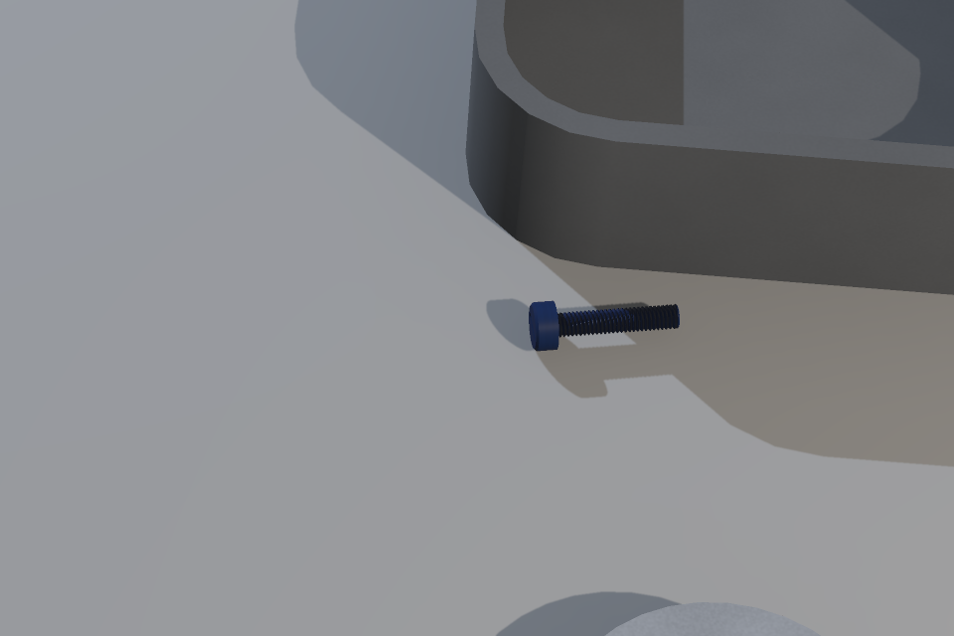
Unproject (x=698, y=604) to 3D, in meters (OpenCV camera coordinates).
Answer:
(0.045, 0.059, 0.468)

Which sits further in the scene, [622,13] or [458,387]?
[622,13]

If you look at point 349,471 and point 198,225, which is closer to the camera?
point 349,471

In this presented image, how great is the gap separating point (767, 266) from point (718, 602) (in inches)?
4.18

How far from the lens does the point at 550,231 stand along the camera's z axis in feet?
1.783

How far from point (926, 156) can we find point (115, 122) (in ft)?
0.654

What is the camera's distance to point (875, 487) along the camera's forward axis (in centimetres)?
51.2

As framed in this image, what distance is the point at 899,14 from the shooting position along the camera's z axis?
0.606 m

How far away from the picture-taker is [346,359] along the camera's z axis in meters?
0.527

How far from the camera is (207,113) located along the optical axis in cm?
57.4

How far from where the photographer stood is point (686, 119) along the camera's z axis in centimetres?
57.7

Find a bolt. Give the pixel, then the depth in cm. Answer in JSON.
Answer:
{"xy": [594, 322], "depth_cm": 52.8}

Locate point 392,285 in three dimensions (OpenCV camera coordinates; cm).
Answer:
(-2.0, -0.8, 54.2)

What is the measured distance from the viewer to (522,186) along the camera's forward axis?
53.8cm

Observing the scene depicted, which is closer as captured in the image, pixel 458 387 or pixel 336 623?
pixel 336 623

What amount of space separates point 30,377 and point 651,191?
0.148 meters

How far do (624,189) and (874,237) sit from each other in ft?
0.198

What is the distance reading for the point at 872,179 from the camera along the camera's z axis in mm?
519
